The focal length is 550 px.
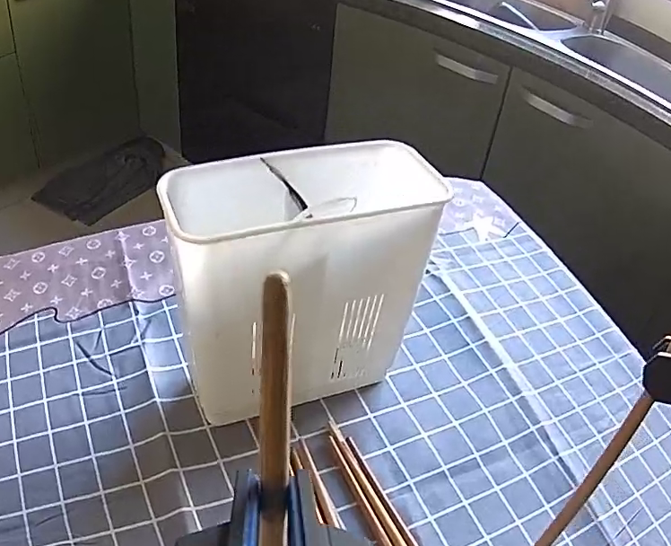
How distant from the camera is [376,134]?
1155 millimetres

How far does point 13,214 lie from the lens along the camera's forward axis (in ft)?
5.294

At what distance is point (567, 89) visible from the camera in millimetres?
803

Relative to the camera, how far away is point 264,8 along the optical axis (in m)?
1.194

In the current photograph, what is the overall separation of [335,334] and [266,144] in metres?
1.200

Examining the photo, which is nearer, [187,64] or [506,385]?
[506,385]

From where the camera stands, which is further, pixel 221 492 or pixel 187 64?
pixel 187 64

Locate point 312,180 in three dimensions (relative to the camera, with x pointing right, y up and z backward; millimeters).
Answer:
(-12, 53, -309)

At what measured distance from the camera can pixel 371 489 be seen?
31.8 centimetres

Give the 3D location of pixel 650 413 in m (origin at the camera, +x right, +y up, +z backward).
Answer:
(0.265, -0.104, -0.393)

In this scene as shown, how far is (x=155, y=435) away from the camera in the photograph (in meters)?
0.328

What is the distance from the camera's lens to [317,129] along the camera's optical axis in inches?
50.38

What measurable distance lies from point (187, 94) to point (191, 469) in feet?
4.896

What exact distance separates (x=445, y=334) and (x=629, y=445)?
174 mm

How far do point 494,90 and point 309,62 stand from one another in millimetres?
462

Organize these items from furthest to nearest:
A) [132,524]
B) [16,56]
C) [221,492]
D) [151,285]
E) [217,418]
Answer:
[16,56] → [151,285] → [217,418] → [221,492] → [132,524]

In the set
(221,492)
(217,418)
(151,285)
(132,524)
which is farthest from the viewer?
(151,285)

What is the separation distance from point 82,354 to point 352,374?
19.6cm

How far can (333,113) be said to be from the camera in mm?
1218

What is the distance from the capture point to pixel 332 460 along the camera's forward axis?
0.332 metres

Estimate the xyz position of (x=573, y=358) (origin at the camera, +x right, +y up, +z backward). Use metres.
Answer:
(0.200, -0.065, -0.428)

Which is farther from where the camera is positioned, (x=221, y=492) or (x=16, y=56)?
(x=16, y=56)

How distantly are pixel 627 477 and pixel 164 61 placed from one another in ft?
5.453
